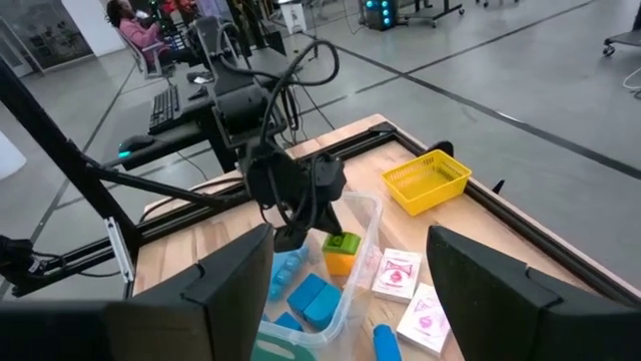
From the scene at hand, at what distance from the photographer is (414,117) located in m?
2.724

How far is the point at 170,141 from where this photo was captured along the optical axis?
46.56 inches

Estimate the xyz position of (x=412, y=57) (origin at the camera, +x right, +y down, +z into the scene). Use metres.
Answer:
(1.063, -1.437, 3.779)

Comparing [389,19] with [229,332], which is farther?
[389,19]

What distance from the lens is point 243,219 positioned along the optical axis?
79.9 centimetres

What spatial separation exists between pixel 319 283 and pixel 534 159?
197.7 centimetres

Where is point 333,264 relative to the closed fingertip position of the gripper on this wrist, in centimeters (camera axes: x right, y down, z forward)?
(1.1, 12.8, 46.6)

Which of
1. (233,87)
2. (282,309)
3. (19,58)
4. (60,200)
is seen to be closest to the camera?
(233,87)

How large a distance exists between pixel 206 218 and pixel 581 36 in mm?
4036

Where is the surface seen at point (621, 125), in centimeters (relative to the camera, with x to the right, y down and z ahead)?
(191.8, -35.3, 205.9)

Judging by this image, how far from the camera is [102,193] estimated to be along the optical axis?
28.36 inches

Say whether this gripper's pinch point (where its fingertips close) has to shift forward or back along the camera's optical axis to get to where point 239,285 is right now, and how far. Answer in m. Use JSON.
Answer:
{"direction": "back", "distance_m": 0.036}

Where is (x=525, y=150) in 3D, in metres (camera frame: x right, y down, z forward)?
(1.317, -0.195, 2.082)

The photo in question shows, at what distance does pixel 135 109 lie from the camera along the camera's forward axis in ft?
4.757

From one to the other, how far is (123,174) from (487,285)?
32.04 inches

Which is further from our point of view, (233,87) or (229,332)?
(233,87)

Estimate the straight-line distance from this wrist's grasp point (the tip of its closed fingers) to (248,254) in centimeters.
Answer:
4.0

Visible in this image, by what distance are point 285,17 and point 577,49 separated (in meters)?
3.970

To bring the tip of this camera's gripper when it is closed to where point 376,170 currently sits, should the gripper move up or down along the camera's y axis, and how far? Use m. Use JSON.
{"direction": "up", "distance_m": 0.044}

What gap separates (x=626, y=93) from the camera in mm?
2316

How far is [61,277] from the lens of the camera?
784mm

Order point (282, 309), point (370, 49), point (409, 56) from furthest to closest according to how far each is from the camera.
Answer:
point (370, 49)
point (409, 56)
point (282, 309)

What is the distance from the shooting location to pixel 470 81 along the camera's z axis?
9.882 ft

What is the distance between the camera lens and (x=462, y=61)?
339.6 centimetres

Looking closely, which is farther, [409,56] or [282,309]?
[409,56]

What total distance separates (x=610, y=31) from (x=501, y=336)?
439.7 cm

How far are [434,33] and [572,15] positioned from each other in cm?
151.2
